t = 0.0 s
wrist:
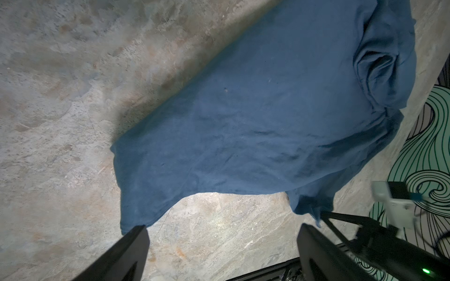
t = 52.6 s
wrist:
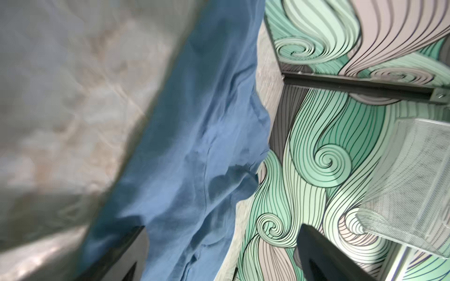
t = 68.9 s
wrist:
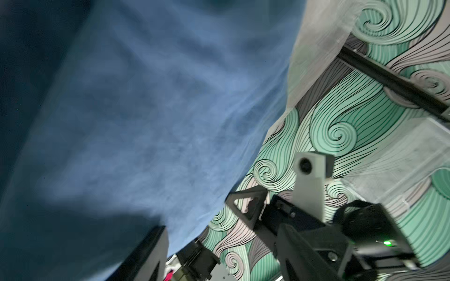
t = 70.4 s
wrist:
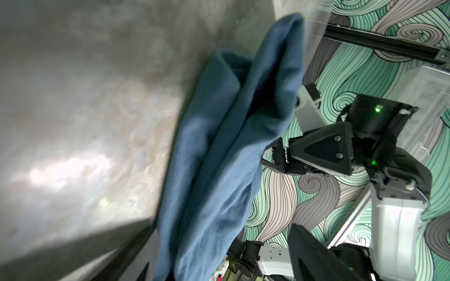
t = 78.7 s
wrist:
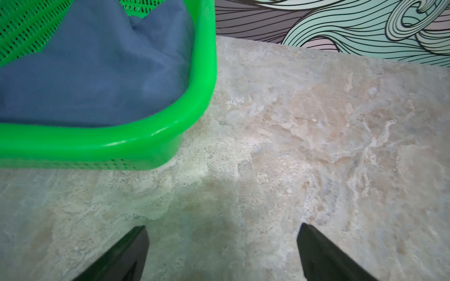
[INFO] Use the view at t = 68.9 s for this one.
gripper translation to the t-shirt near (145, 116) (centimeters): 2.6 left, 7.1 up, 1.0 back
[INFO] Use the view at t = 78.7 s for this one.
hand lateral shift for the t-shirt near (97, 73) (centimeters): 12.7 left
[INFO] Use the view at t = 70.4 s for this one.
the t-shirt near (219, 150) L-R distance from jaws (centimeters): 0.2 left
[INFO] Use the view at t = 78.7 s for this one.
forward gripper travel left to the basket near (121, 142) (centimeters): 0.6
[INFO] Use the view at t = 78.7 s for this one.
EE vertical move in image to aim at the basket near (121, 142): up
